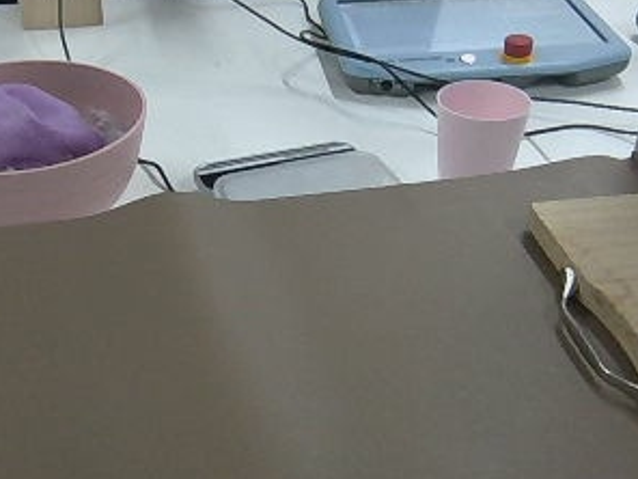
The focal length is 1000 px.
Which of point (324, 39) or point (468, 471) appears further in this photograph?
point (324, 39)

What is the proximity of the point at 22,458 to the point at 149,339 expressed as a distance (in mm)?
98

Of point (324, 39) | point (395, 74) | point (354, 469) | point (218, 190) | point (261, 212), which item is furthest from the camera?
point (324, 39)

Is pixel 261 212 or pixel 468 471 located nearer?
pixel 468 471

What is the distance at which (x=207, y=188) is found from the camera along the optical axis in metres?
0.817

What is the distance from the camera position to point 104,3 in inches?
48.13

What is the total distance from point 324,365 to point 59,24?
792 mm

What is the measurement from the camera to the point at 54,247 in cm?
58.5

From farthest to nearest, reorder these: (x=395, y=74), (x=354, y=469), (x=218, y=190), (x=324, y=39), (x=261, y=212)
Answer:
(x=324, y=39)
(x=395, y=74)
(x=218, y=190)
(x=261, y=212)
(x=354, y=469)

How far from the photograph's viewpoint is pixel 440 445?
459mm

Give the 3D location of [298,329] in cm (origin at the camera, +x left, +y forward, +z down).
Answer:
(1.1, 52.7, 4.7)

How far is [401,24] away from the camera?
110.3cm

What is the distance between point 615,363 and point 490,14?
27.65 inches

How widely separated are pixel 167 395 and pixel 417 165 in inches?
18.38

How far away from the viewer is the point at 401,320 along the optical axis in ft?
1.762

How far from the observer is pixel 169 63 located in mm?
1078

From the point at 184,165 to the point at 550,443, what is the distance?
505 mm

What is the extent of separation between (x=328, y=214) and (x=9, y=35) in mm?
658

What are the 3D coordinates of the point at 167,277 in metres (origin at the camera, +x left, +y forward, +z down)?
(0.086, 0.562, 0.021)

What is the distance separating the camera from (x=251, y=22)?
1178 mm

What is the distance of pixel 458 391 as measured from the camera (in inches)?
19.32

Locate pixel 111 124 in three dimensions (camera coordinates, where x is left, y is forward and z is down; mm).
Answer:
(167, 801, -93)

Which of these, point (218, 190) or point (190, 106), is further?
point (190, 106)
